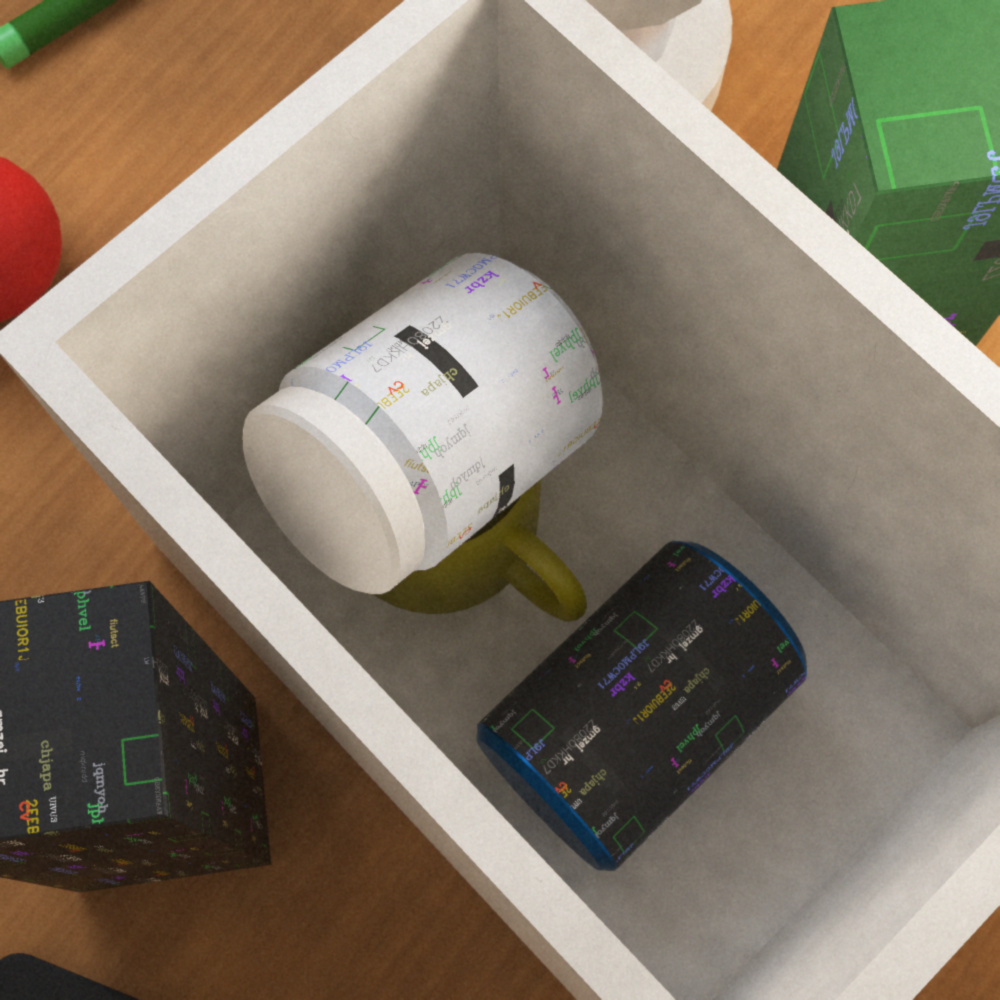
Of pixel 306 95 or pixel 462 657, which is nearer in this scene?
pixel 306 95

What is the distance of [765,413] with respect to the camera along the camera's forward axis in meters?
0.56

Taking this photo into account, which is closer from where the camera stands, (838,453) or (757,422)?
(838,453)

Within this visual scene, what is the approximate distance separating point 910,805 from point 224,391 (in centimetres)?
29.7

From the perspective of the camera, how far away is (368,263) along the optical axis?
1.868 feet

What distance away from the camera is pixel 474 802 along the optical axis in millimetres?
408

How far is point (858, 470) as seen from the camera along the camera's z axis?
534 mm

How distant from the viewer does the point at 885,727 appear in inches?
24.81

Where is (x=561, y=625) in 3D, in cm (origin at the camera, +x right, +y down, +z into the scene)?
(2.5, 5.1, 64.3)

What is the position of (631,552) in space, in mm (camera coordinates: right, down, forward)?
(54, 22, 651)

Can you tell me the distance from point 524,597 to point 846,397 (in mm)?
191

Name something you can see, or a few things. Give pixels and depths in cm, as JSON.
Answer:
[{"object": "box", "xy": [122, 745], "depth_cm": 43.3}]

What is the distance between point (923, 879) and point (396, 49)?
0.933 feet

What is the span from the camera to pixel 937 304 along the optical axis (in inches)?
22.87

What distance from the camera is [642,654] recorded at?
0.56 meters

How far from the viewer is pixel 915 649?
0.61 metres

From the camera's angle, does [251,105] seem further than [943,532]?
Yes

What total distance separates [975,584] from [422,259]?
23.8cm
